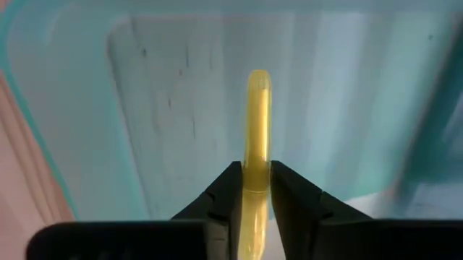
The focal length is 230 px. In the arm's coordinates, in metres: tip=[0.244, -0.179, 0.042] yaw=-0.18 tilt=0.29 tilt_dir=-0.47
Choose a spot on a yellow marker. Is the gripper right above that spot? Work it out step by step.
Yellow marker: at (257, 115)
Spot straight below the gripper: (230, 125)
Offset right in the picture ≈ -0.003 m
Offset up in the picture ≈ 0.030 m
Picture right, in the arm's axes = (cos(yaw), sin(yaw)) = (cos(-0.18), sin(-0.18)) = (0.984, -0.179)
Picture up, in the arm's axes = (-sin(yaw), cos(yaw)) = (0.179, 0.984)
Move = offset right × picture right + offset up × picture up = -0.003 × (0.984, -0.179) + 0.030 × (0.179, 0.984) = (0.002, 0.030) m
Goal = tip + move = (0.244, -0.179) + (0.002, 0.030) = (0.246, -0.149) m
Length of the move = √(0.002² + 0.030²) = 0.030 m
Lined up (within 0.02 m)? 0.030 ≥ 0.02, so no
